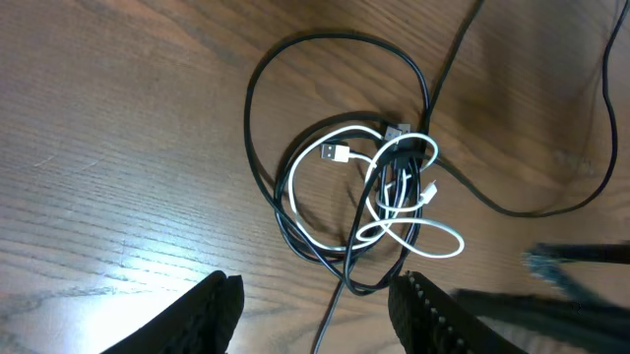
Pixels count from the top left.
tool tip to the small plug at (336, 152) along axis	17.7 centimetres
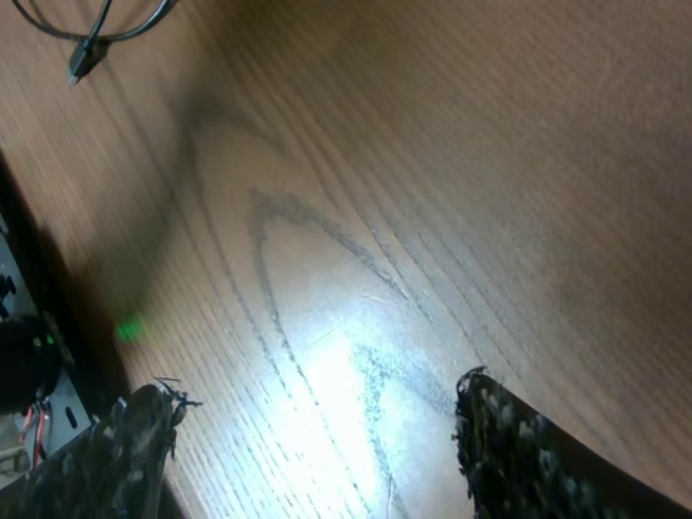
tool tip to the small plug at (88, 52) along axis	30.9 centimetres
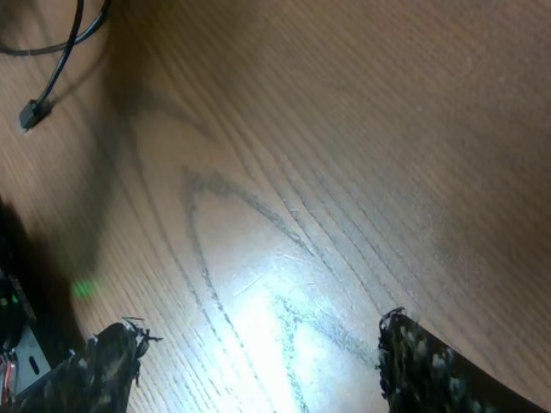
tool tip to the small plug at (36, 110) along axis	28.1 centimetres
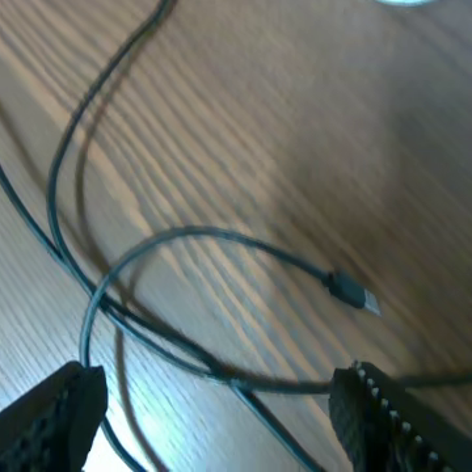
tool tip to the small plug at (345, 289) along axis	12.0 centimetres
